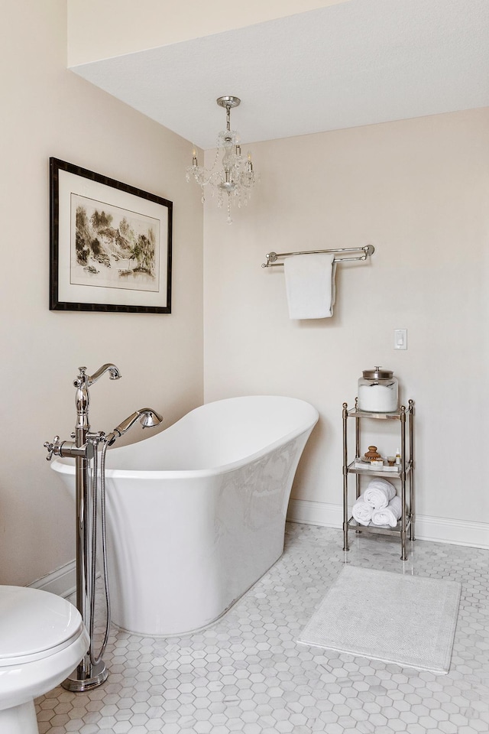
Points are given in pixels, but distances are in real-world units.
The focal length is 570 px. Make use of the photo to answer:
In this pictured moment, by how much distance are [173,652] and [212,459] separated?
1262 mm

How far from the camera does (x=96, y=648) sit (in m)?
2.10

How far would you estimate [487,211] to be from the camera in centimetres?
297

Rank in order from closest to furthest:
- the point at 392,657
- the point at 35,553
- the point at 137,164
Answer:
the point at 392,657 → the point at 35,553 → the point at 137,164

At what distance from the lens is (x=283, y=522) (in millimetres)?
2914

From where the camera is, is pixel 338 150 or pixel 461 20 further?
pixel 338 150

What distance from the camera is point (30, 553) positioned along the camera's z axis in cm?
238

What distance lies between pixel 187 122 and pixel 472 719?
2.96m

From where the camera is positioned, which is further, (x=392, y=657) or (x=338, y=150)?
(x=338, y=150)

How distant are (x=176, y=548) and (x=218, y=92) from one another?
6.80 ft

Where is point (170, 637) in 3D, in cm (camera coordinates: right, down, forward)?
(-28, 102, 217)

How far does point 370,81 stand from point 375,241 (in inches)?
34.1

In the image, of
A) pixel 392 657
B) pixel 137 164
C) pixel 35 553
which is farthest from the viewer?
pixel 137 164

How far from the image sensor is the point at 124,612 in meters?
2.21

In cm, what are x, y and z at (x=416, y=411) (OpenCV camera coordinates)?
(94, 25, 316)

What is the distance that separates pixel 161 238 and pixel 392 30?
1.55m

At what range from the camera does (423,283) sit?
10.3 ft

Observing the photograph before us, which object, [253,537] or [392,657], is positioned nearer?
[392,657]

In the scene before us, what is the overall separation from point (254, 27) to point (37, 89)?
915 millimetres

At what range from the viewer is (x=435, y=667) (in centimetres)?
197

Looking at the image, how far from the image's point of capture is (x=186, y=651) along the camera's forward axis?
2.07m

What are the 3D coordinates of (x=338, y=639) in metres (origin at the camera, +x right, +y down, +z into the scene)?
(0.35, 1.02, 2.15)

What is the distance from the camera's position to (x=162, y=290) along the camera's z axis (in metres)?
3.23
